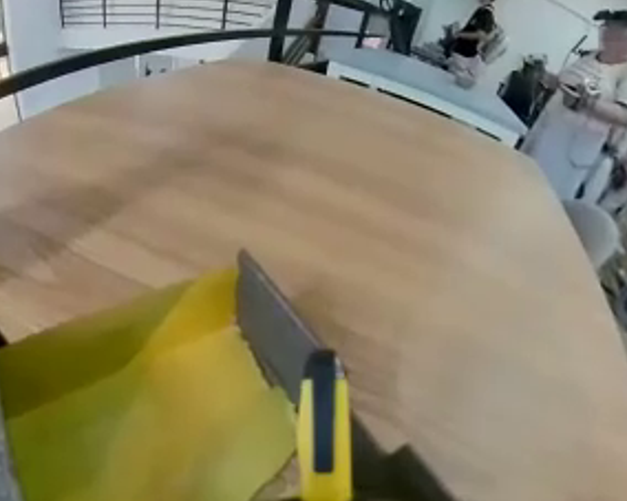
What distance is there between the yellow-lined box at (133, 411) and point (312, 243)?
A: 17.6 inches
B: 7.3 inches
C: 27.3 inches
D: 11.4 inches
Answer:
B
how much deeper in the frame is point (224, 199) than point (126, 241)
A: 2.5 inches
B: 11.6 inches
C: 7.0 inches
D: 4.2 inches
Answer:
A
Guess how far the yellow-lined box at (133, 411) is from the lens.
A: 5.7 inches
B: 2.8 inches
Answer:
A
